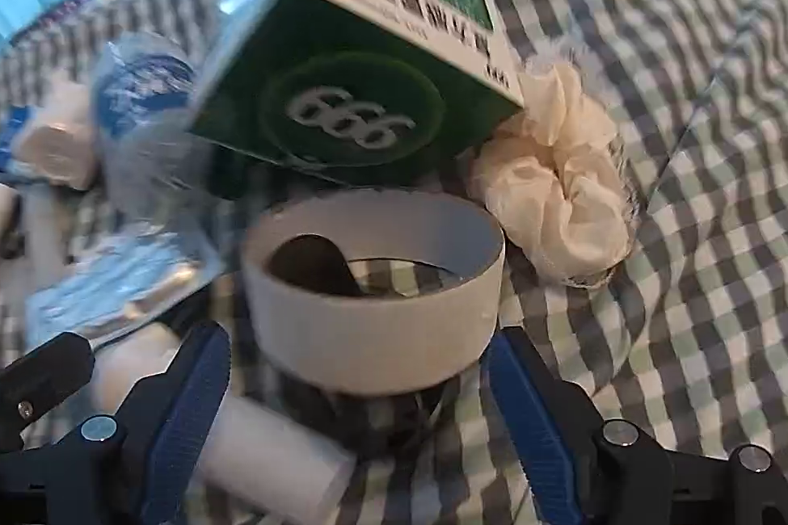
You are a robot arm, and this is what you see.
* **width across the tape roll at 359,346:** 0.072 m
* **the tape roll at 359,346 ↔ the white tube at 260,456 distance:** 0.055 m
